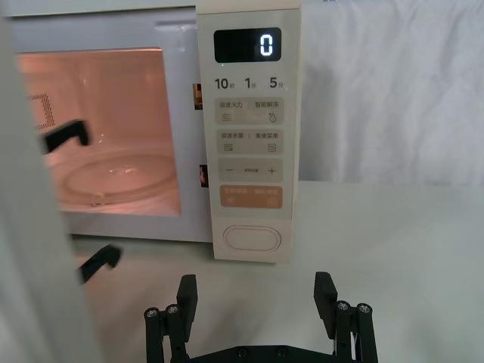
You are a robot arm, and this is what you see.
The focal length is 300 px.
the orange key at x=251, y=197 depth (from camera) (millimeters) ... 281
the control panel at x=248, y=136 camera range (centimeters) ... 25.8
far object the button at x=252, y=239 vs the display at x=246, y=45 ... button
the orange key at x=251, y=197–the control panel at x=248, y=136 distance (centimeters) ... 5.8
